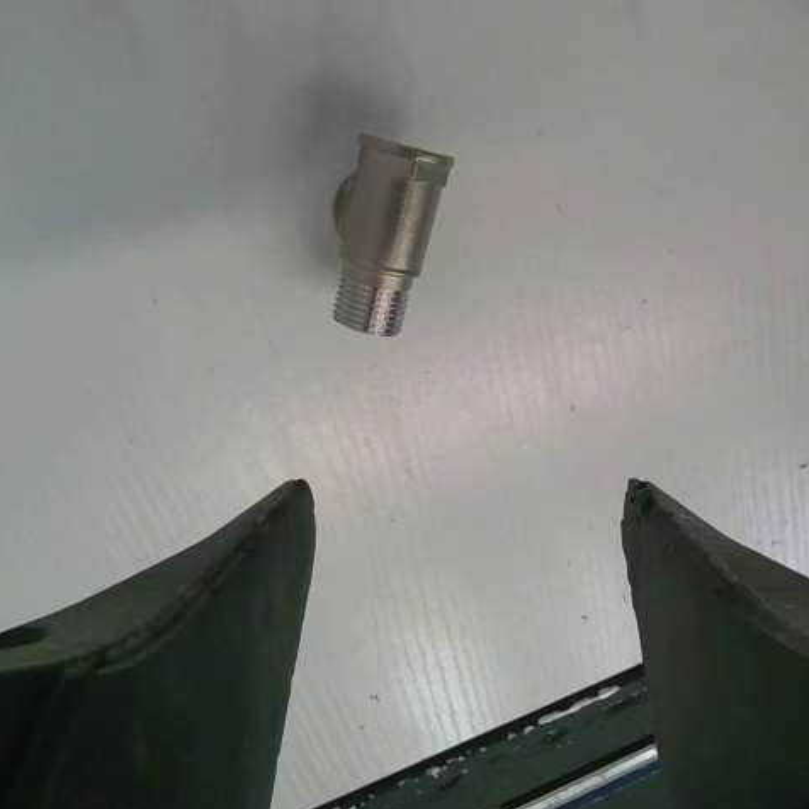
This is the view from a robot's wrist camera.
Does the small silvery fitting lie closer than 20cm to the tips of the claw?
yes
